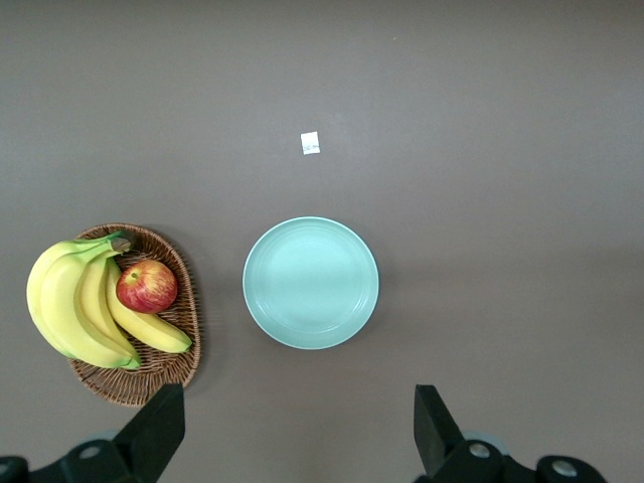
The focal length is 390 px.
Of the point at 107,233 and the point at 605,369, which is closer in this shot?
the point at 107,233

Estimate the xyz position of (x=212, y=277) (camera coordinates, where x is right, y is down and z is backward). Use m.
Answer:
(-0.171, 0.048, -0.594)

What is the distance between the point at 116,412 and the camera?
627mm

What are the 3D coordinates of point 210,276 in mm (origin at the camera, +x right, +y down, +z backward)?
(-174, 46, -593)

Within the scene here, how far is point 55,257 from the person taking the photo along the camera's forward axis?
0.49m

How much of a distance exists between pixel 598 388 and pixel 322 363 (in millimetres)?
434

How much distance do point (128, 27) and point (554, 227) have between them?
68.1 cm

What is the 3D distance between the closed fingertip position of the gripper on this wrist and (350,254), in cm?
42.0

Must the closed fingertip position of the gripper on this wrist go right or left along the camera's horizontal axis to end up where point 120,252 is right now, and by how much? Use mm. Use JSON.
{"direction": "left", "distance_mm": 263}

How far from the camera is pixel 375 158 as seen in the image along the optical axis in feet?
1.85

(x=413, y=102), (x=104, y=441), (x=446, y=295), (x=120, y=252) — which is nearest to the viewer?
(x=104, y=441)

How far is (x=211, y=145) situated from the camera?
22.31 inches

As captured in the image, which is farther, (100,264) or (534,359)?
(534,359)

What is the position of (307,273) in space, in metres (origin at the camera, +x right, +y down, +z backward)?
(-0.027, 0.041, -0.586)

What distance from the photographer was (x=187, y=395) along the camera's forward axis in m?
0.62

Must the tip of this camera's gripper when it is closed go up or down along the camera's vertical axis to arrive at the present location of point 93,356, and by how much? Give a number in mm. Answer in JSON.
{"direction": "down", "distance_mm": 83}

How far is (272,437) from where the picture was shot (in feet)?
2.06

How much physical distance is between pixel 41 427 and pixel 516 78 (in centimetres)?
91.1

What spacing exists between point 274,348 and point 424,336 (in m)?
0.23

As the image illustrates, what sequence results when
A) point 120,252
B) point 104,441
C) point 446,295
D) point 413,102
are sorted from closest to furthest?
point 104,441
point 120,252
point 413,102
point 446,295

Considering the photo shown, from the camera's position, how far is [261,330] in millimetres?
604

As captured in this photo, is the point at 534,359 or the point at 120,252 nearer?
the point at 120,252

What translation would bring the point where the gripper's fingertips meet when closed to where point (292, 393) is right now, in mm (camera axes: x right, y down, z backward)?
(-42, 172, -452)

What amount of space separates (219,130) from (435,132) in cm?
31.1

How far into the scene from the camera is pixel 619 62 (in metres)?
0.54

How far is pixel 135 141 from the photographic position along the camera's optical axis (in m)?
0.57

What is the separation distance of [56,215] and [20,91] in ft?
0.60
